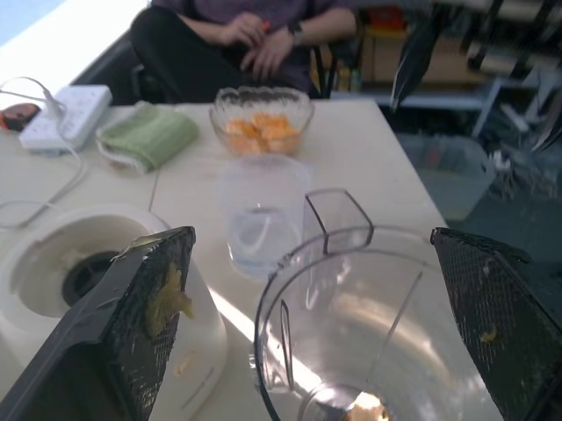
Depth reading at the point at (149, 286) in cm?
7.1

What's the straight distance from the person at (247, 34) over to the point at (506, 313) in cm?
104.5

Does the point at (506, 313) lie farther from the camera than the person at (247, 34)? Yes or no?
no

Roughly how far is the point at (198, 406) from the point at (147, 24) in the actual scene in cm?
75.6

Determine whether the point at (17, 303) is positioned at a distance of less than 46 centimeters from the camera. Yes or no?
yes

